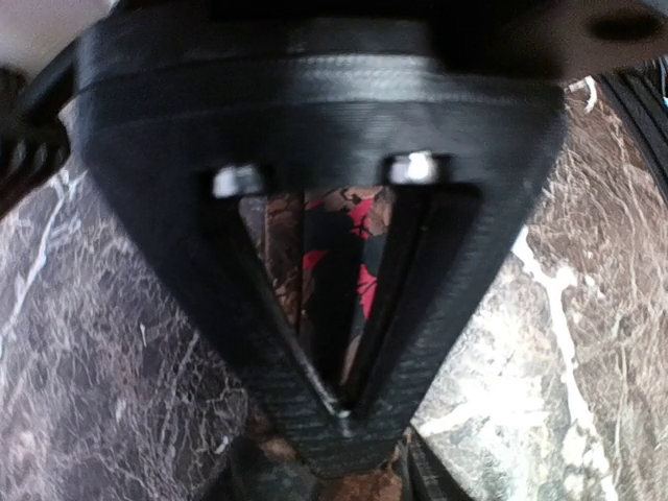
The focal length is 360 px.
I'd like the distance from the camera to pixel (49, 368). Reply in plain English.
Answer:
I'd say 0.111 metres.
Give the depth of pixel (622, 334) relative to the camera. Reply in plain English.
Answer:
0.106 metres.
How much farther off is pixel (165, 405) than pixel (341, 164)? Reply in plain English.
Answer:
It's 0.067 metres deeper.
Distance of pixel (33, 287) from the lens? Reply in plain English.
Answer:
Approximately 0.130 metres.
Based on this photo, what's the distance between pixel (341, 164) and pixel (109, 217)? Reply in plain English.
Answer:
Around 0.149 metres, point to point.
